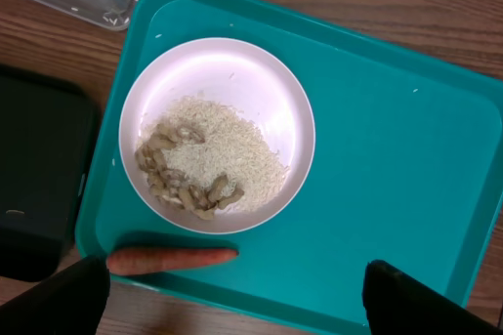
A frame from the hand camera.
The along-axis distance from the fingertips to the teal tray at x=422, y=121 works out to 24.3 cm.
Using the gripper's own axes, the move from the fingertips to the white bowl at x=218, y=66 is 1.8 cm left, 1.8 cm up and 24.6 cm forward.
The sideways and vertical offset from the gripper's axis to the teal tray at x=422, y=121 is 19.3 cm right and 3.6 cm down.
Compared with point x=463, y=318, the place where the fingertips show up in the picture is higher.
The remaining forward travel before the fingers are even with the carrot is 15.6 cm.
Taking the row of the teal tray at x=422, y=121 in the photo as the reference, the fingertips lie below it.
